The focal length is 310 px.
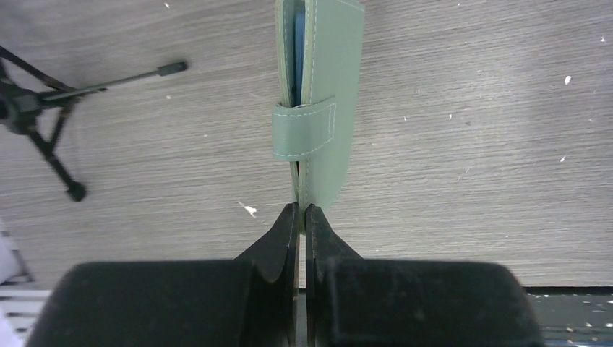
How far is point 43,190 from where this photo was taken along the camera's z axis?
1.119 feet

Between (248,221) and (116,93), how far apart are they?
6.70 inches

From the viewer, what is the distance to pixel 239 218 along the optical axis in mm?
315

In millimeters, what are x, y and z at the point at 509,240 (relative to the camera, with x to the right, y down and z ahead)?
(182, 59, 278)

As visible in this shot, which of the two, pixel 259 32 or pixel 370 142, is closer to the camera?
pixel 259 32

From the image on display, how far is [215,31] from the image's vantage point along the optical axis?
248 millimetres

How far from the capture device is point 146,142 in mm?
297

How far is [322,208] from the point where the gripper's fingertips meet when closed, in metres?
0.011

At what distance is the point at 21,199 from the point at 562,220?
550mm

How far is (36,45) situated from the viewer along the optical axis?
276mm

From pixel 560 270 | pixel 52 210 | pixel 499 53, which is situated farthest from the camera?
pixel 52 210

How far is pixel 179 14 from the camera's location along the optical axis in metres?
0.247

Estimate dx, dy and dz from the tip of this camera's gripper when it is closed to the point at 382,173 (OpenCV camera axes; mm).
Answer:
(70, -19, 123)

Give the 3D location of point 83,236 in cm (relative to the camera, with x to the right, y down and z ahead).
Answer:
(-25.8, 7.2, 35.8)

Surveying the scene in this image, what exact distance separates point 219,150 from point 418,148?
176 millimetres

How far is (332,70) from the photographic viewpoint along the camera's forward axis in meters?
0.128

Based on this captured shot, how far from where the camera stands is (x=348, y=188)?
283mm

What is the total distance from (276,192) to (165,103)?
12.8 cm

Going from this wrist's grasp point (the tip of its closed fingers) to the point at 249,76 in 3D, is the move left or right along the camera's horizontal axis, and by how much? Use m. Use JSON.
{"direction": "left", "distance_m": 0.044}

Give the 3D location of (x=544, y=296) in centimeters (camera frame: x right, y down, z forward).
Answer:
(22.7, 11.7, 29.5)

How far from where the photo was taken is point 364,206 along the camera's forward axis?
288 mm

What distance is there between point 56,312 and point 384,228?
0.928 ft

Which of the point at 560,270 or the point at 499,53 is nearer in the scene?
the point at 499,53

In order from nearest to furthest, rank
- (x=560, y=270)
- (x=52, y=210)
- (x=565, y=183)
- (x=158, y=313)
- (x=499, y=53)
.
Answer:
1. (x=158, y=313)
2. (x=499, y=53)
3. (x=565, y=183)
4. (x=560, y=270)
5. (x=52, y=210)

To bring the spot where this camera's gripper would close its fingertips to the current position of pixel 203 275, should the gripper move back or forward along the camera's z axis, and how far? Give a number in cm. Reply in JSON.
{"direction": "back", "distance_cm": 11.7}

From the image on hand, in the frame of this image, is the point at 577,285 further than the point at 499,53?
Yes

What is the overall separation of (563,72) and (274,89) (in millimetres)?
214
